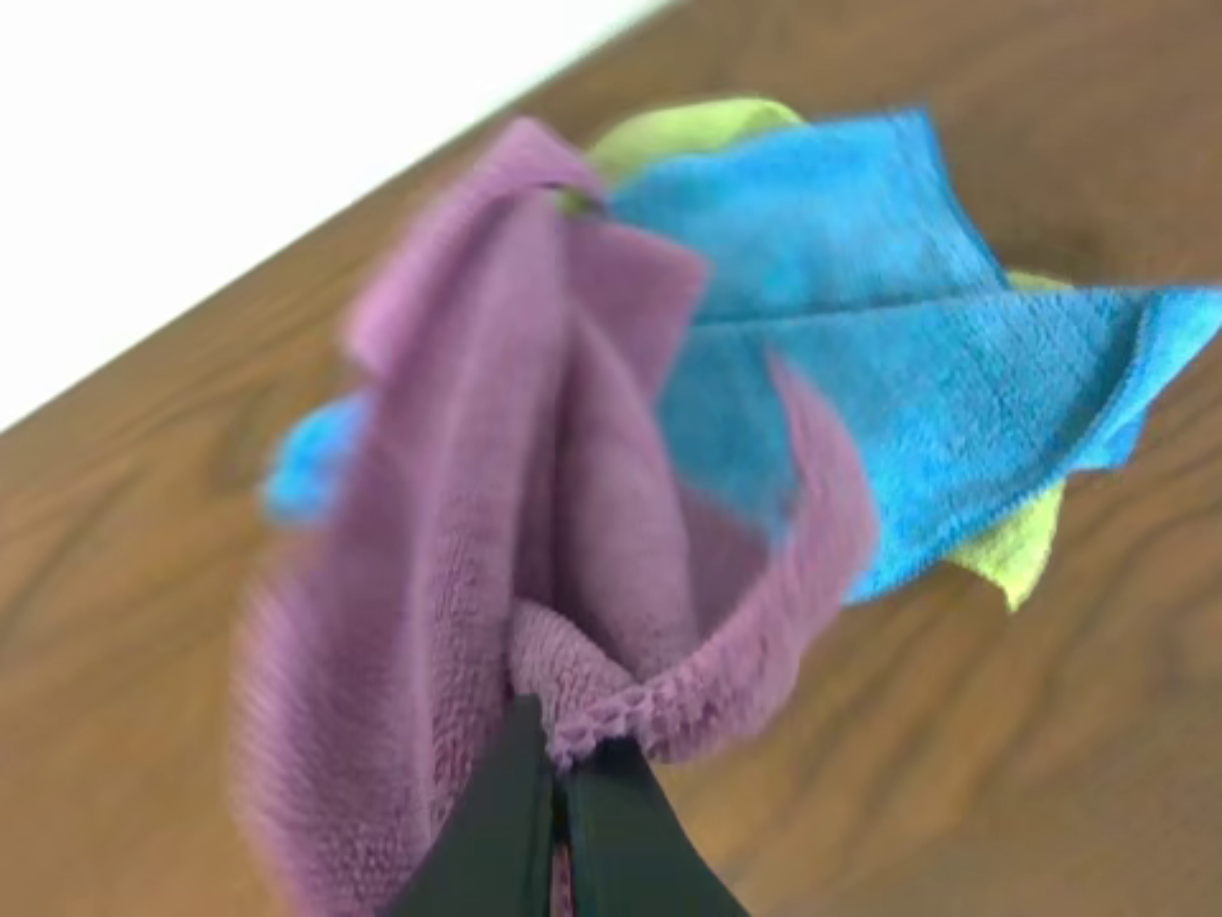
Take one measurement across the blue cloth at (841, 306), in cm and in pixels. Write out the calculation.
Physical size ≈ 19.4 cm
Edge pixels: (645, 168), (1074, 469)
Apparent size = sqrt((1074 - 645)^2 + (469 - 168)^2) = 524 px
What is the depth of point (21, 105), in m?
0.32
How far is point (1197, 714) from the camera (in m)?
0.26
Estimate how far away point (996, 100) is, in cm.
34.0
